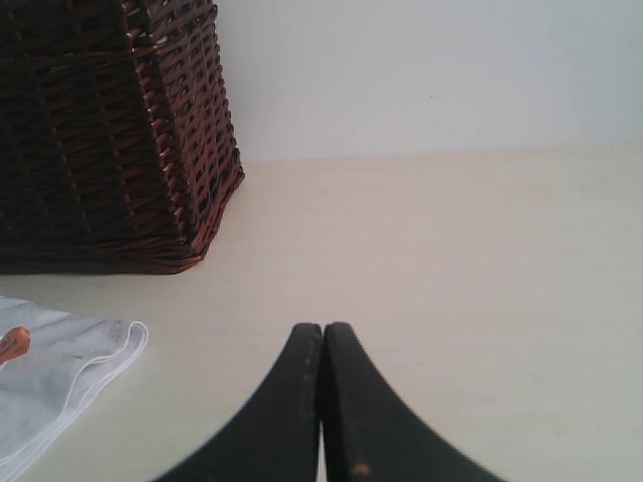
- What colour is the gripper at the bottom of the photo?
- The gripper is black.
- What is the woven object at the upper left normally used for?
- Holding or storing things
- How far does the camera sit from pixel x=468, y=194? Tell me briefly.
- 56 cm, roughly.
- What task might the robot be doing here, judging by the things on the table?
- Possibly moving items between cloth and basket
